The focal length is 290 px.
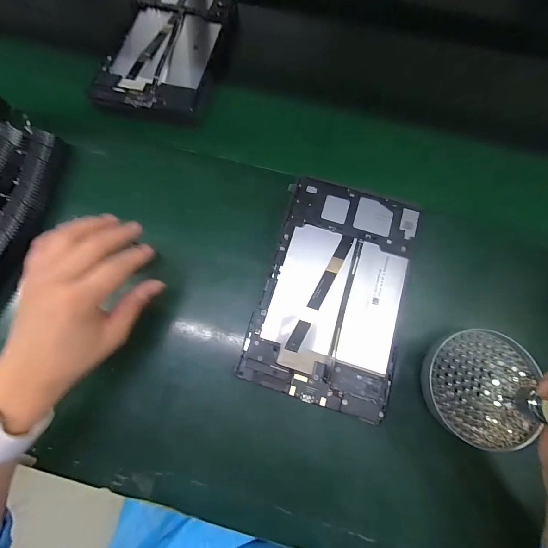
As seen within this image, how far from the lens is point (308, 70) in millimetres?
869

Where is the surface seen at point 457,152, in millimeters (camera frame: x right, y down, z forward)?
(323, -213, 508)

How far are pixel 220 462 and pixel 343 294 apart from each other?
0.709 ft

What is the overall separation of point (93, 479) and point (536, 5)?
110.9cm

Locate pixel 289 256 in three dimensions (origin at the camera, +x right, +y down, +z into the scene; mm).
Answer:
(18, -20, 325)

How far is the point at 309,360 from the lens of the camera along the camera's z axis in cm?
29.3

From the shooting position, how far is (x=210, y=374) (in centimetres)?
32.1

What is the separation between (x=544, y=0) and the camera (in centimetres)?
59.8

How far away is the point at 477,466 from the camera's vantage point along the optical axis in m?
0.30

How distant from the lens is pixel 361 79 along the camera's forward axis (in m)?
0.85

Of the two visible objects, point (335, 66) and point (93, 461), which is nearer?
point (93, 461)

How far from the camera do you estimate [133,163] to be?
39.2cm

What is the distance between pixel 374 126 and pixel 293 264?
45.5 centimetres

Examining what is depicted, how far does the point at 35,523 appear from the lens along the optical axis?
942 mm

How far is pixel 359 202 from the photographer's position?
0.34 metres

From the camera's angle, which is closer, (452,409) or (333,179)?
(452,409)

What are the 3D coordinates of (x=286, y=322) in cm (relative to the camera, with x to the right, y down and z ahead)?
(1.3, 5.1, 30.6)

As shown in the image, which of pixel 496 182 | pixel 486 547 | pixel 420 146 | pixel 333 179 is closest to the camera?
pixel 486 547

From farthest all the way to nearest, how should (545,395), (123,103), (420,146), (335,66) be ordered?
(335,66) > (420,146) > (123,103) > (545,395)

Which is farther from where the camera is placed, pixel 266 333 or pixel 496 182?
pixel 496 182

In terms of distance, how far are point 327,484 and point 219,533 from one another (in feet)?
0.47

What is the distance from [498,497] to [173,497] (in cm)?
31.9

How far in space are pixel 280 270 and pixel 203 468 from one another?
0.22 meters
